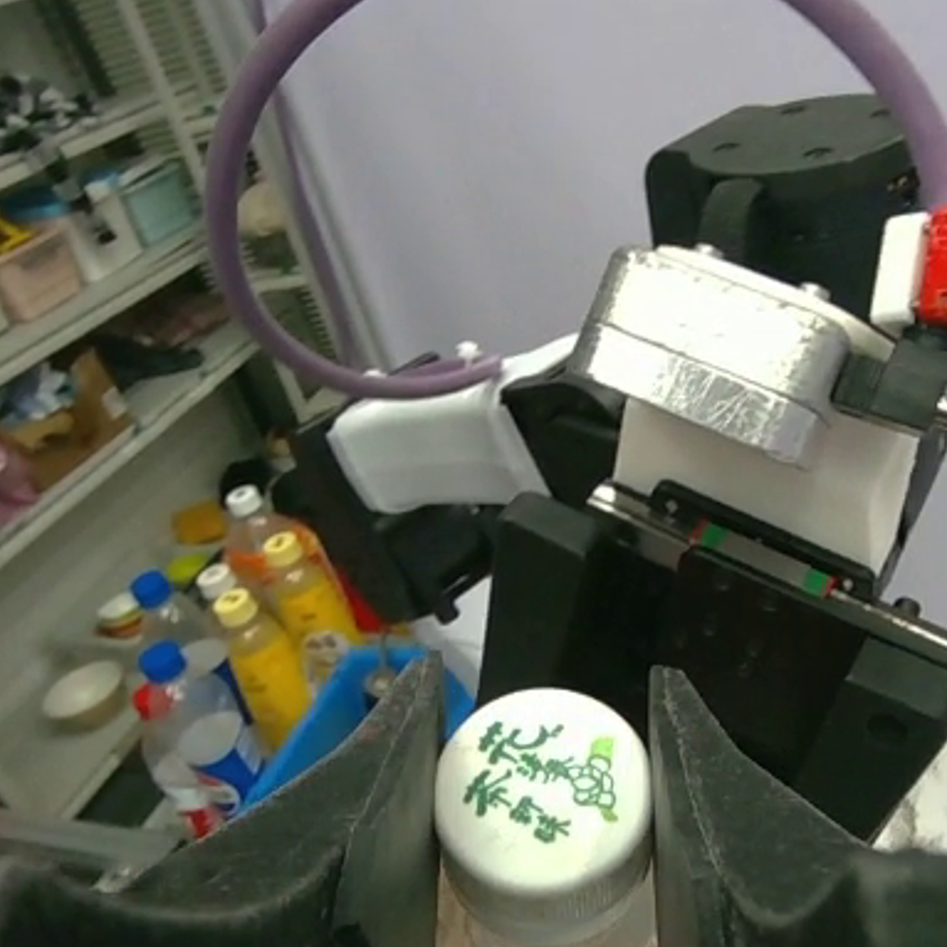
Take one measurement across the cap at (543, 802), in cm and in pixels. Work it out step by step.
Actual span: about 3.1 cm
Opposite edges: (543, 691), (543, 943)
Span in the image = 943 - 691 = 252 px
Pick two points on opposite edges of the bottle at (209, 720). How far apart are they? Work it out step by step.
Actual span: about 5.5 cm
Opposite edges: (171, 742), (235, 706)
Span in the image = sqrt((235 - 171)^2 + (742 - 706)^2) = 73 px
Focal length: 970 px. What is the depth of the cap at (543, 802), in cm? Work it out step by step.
Depth = focal length * actual span / span in the image = 970 * 3.1 / 252 = 11.9 cm
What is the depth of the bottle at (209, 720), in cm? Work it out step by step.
Depth = focal length * actual span / span in the image = 970 * 5.5 / 73 = 73.1 cm
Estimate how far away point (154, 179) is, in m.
2.320
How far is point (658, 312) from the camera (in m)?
0.155
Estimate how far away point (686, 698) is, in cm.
12.4
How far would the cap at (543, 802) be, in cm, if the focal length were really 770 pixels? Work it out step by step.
Depth = focal length * actual span / span in the image = 770 * 3.1 / 252 = 9.5 cm
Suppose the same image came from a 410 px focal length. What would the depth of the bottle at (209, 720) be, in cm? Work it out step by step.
Depth = focal length * actual span / span in the image = 410 * 5.5 / 73 = 30.9 cm
